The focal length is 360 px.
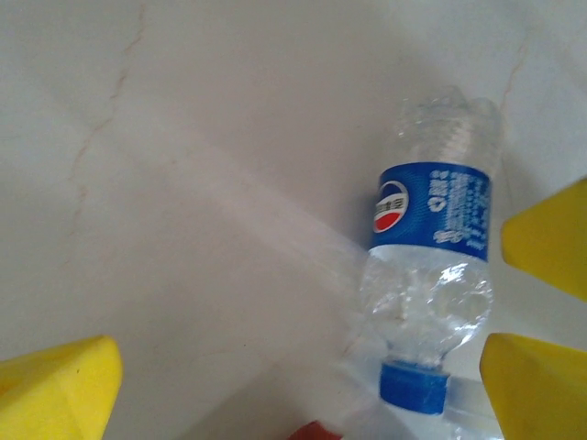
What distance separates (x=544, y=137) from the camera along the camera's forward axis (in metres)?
0.280

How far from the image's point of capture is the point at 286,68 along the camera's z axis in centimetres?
21.6

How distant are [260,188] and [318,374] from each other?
9.9 cm

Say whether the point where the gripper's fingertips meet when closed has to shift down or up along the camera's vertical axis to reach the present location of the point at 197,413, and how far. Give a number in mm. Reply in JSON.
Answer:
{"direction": "down", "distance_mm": 51}

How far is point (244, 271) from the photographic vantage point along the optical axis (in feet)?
0.586

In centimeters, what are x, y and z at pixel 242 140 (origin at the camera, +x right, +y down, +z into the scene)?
(-2.8, -4.3, 19.5)

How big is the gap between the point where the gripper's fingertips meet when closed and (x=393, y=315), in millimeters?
88

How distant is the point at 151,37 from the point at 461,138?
0.169m

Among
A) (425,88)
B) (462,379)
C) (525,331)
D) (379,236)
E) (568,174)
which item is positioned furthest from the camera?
(568,174)

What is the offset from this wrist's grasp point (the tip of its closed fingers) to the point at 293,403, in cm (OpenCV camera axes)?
(-0.2, 5.3, 7.8)

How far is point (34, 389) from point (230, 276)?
11.1cm

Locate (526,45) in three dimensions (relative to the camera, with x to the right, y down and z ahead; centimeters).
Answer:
(19.6, -14.7, 30.1)

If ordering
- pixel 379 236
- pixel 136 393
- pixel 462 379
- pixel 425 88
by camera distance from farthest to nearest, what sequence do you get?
pixel 425 88 > pixel 462 379 > pixel 379 236 > pixel 136 393

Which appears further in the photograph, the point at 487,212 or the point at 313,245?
the point at 313,245

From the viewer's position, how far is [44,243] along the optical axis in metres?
0.153

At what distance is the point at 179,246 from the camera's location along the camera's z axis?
0.562 ft

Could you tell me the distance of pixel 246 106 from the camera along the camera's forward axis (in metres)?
0.201

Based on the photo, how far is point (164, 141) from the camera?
0.181 meters

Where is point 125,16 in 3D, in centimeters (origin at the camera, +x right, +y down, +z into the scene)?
(-9.0, -10.8, 19.0)

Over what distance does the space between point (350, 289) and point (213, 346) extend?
77 mm

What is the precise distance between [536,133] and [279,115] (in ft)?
0.689

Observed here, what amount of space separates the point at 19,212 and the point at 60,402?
11.4 cm

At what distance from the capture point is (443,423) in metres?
0.195

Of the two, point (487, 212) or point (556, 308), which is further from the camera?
point (556, 308)

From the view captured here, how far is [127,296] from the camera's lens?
6.26 inches

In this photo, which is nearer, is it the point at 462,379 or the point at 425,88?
the point at 462,379

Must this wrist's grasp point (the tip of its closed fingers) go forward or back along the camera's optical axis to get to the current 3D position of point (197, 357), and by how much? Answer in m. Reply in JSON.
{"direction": "forward", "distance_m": 0.069}
